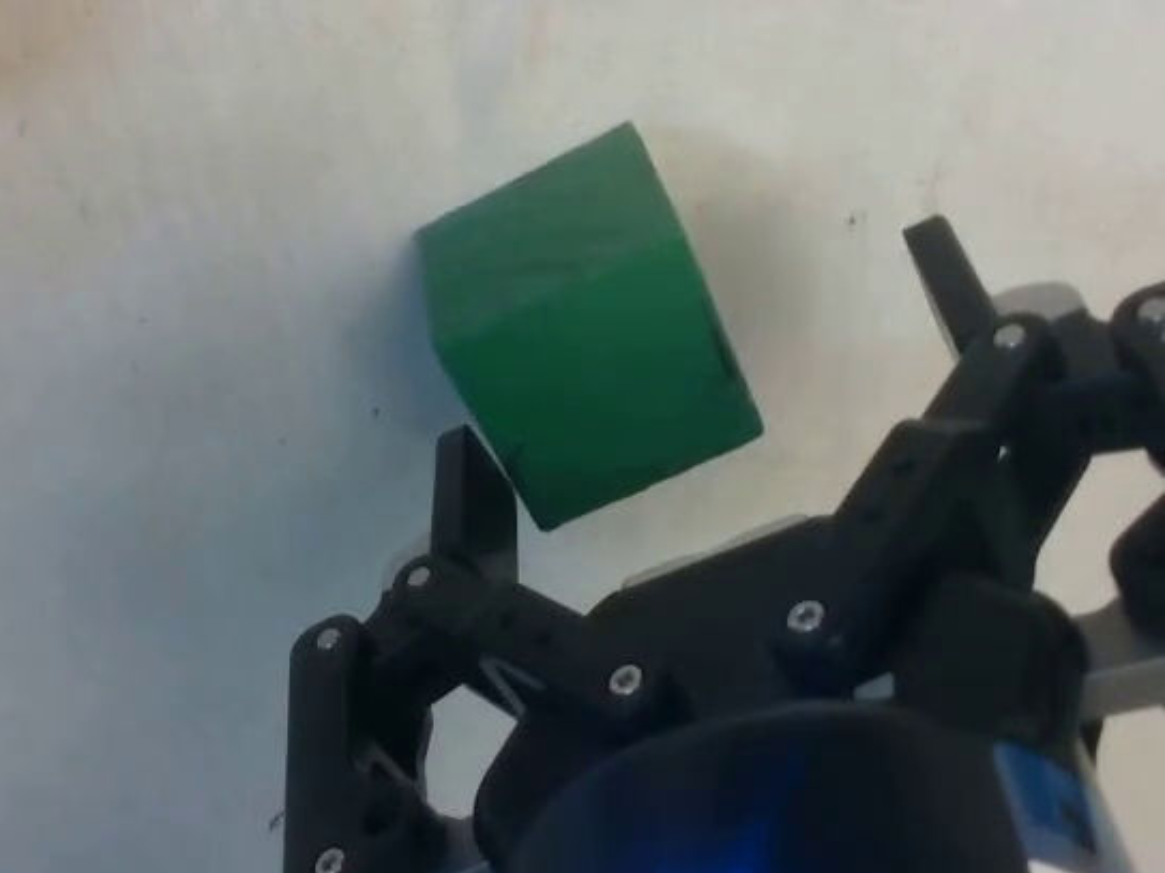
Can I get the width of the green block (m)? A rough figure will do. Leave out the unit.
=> 0.05
